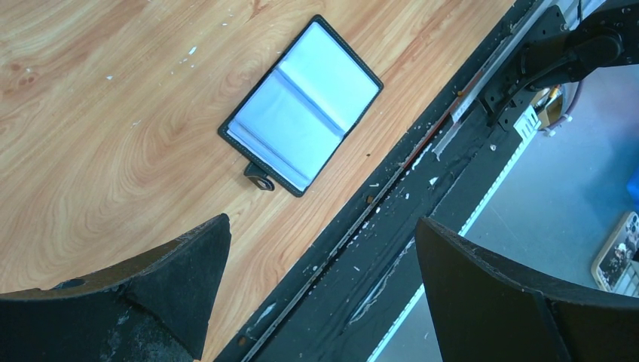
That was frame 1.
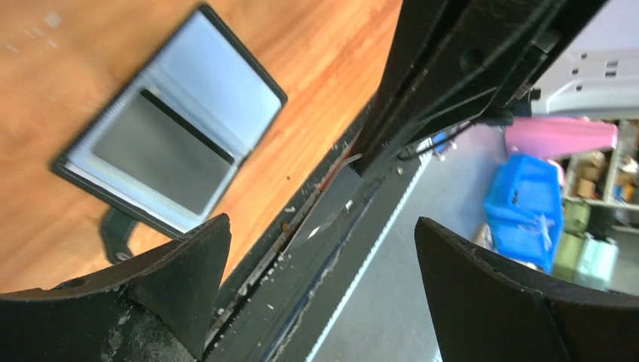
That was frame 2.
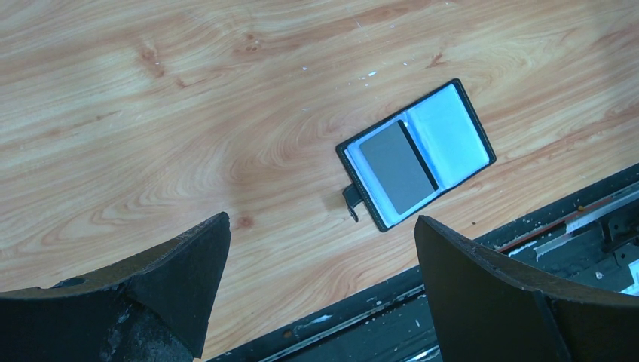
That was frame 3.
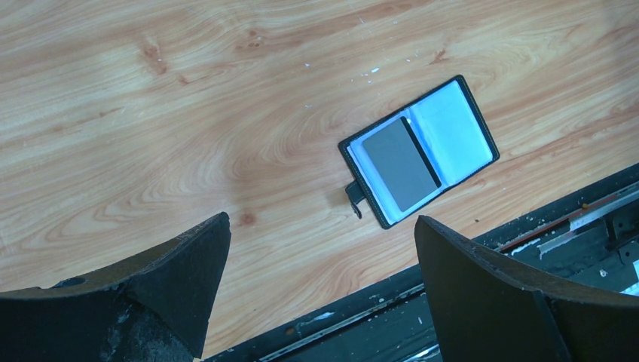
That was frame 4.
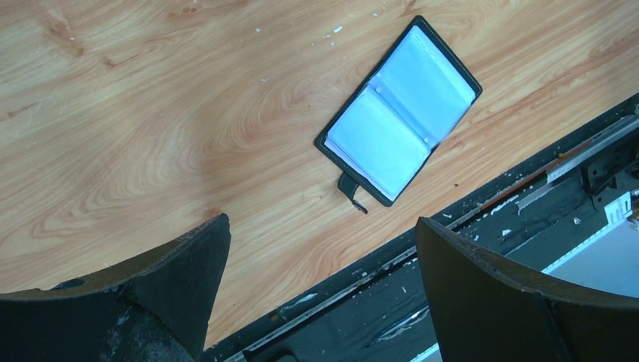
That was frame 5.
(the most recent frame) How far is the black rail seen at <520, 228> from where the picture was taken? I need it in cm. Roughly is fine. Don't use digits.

Forty centimetres.

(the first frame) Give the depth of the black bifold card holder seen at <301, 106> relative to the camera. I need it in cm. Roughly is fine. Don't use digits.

Thirty-two centimetres.

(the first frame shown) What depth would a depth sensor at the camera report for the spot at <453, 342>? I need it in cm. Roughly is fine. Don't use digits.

Eleven centimetres.

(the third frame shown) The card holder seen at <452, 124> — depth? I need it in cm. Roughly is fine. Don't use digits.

Thirty-five centimetres.

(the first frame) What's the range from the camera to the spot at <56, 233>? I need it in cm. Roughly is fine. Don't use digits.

Twenty-six centimetres.

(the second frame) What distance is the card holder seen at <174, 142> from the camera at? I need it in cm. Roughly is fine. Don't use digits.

Twenty-three centimetres.

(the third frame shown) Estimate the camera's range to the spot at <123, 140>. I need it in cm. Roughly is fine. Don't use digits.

Twenty-nine centimetres.

